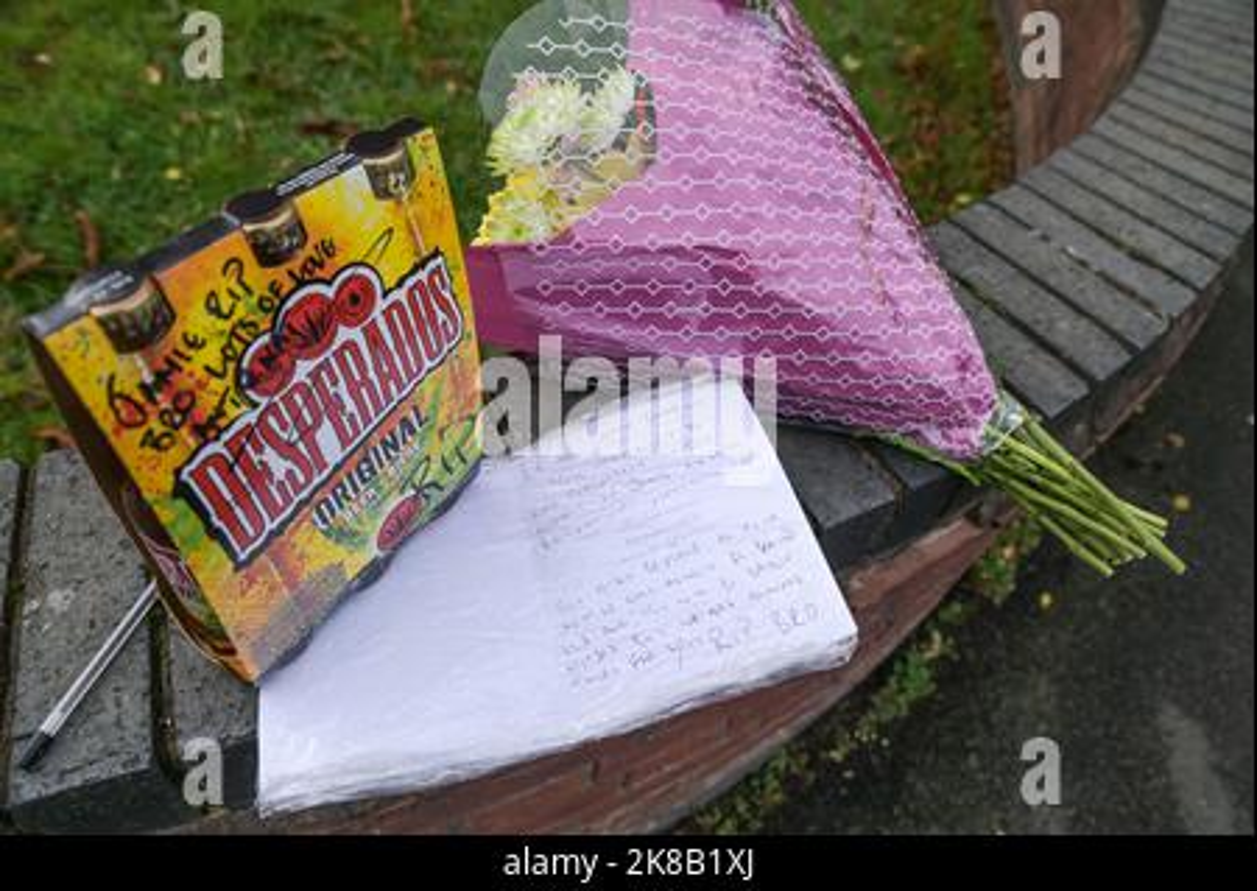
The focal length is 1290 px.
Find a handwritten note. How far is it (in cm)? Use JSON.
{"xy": [562, 610], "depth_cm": 62.1}
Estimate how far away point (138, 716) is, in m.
0.572
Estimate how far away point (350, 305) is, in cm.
52.1
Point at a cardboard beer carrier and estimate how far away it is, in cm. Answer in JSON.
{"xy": [277, 389], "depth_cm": 50.7}
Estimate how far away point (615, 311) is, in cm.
64.4
